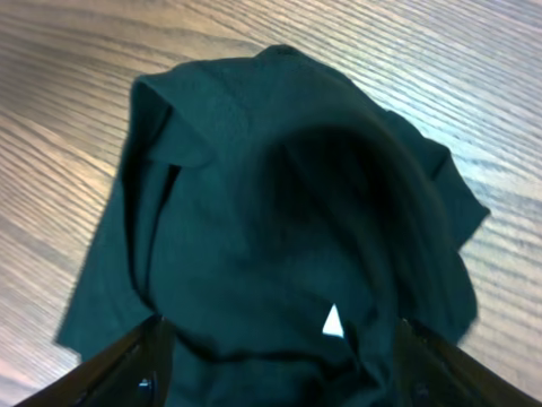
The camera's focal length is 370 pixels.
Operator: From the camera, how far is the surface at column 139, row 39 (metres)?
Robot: 0.257 m.
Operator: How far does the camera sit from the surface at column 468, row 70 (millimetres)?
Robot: It's roughly 222 mm from the lens.
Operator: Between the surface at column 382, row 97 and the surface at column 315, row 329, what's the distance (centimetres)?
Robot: About 14.9 cm, straight-line.
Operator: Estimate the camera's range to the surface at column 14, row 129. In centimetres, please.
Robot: 27.3 cm.
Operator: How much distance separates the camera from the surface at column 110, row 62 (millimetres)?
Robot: That's 260 mm.
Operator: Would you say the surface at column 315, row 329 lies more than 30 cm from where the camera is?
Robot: Nope.
